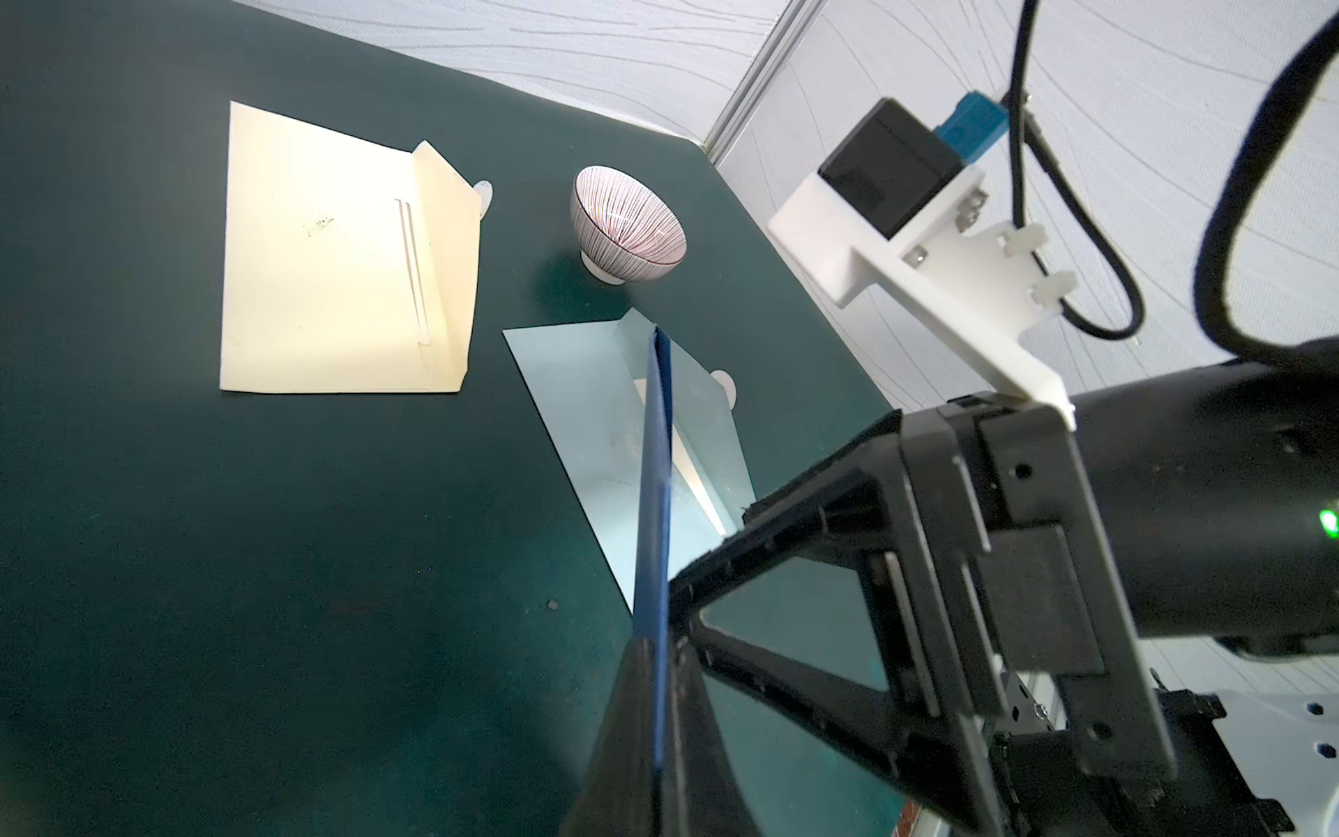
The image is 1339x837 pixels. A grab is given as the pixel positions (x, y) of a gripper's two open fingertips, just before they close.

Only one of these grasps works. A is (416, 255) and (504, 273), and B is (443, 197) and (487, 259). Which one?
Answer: A

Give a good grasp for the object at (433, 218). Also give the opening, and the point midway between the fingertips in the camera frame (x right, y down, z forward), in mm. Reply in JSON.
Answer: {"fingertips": [[418, 216], [506, 238]], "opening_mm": 58, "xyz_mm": [-138, -115, 329]}

